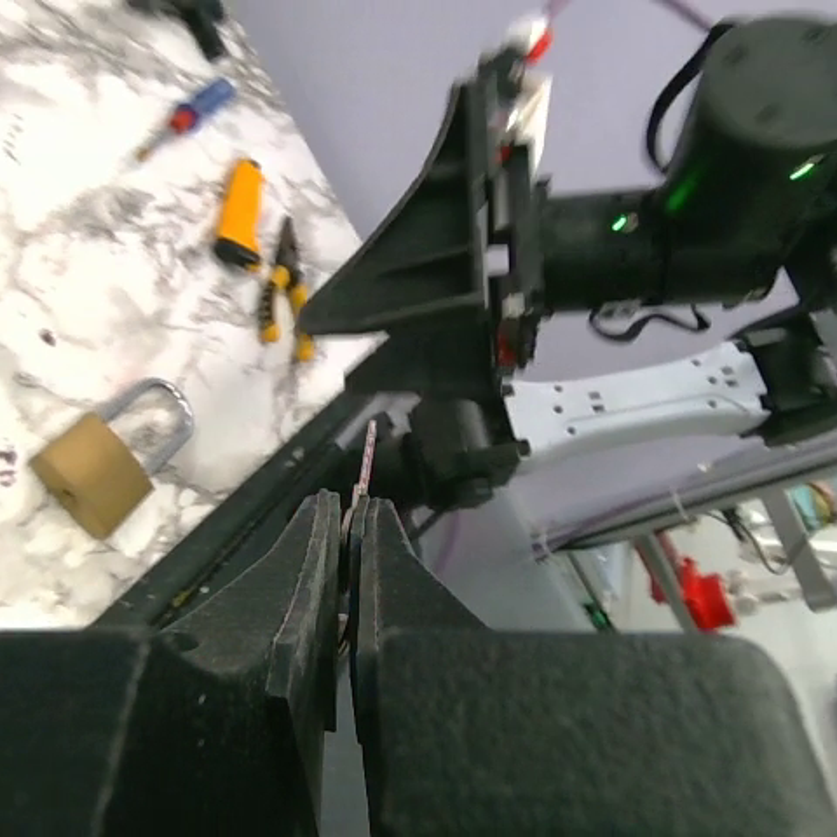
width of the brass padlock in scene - 5.1 cm
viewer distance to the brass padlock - 35.6 cm
